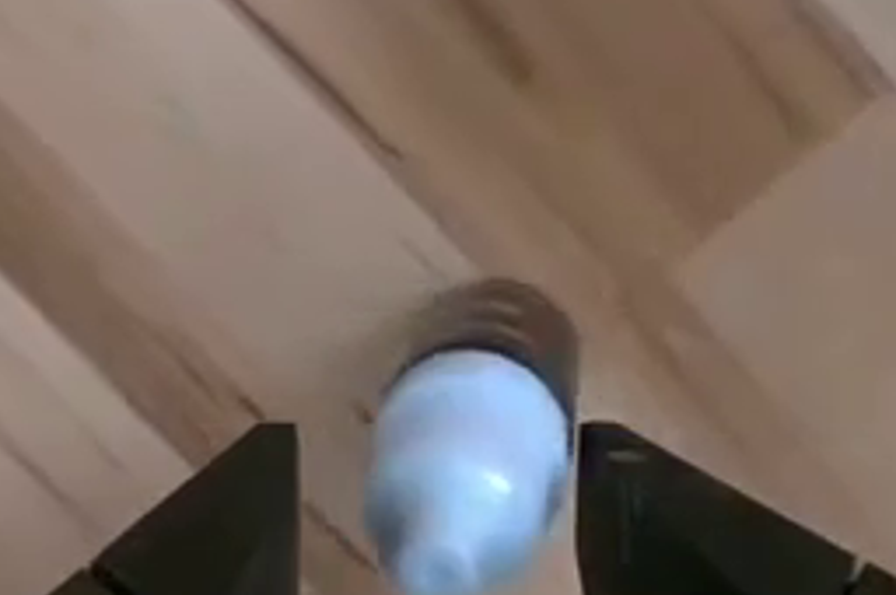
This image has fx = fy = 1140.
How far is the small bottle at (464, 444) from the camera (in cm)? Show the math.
Physical span ≈ 1.7 cm
Edge pixels: (376, 435), (568, 455)
Apparent span = √((568 − 376)² + (455 − 435)²) = 193 px
Depth = focal length × physical span / apparent span = 1140 × 1.7 / 193 = 10.0 cm
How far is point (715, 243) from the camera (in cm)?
12.0
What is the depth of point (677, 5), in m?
0.115
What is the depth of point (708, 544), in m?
0.077
